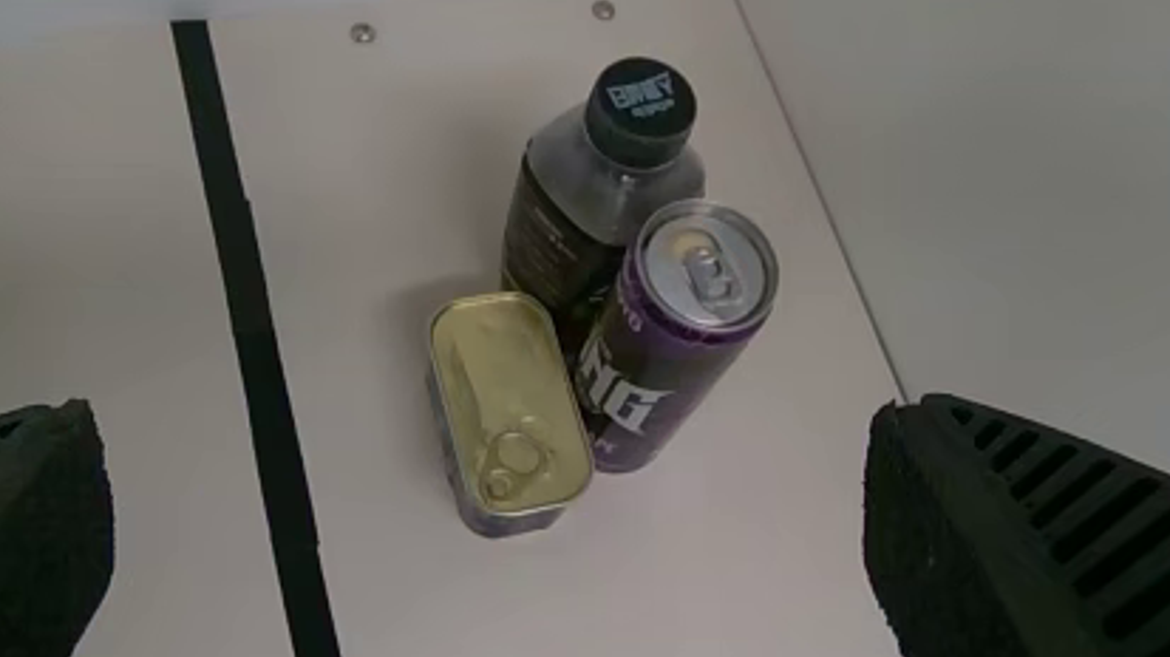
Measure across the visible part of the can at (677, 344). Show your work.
True size ≈ 5.1 cm
Opposite edges: (604, 308), (726, 369)
Apparent size = √((726 − 604)² + (369 − 308)²) = 136 px
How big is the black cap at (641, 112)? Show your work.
True size ≈ 4.1 cm
Opposite edges: (619, 163), (662, 64)
Apparent size = √((662 − 619)² + (163 − 64)²) = 108 px
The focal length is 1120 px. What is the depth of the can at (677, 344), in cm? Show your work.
Depth = focal length × true size / apparent size = 1120 × 5.1 / 136 = 42.0 cm
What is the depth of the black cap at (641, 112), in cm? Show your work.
Depth = focal length × true size / apparent size = 1120 × 4.1 / 108 = 42.5 cm
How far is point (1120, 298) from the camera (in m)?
0.433
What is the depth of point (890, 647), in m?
0.516
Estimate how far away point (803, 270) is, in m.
0.596
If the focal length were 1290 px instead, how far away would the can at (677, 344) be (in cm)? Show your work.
Depth = focal length × true size / apparent size = 1290 × 5.1 / 136 = 48.4 cm
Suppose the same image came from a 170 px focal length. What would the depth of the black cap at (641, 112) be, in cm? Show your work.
Depth = focal length × true size / apparent size = 170 × 4.1 / 108 = 6.5 cm
